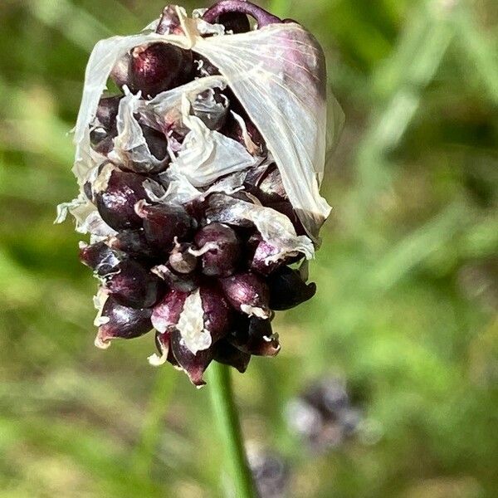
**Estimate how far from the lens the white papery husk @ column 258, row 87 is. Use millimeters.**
89 mm.

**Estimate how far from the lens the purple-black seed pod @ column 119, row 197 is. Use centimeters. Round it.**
9 cm.

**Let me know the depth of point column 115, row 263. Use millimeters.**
92 mm.

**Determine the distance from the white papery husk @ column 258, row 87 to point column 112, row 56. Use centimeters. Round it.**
1 cm.

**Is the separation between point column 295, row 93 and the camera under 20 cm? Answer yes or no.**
Yes.

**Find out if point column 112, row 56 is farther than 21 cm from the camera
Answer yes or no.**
No.

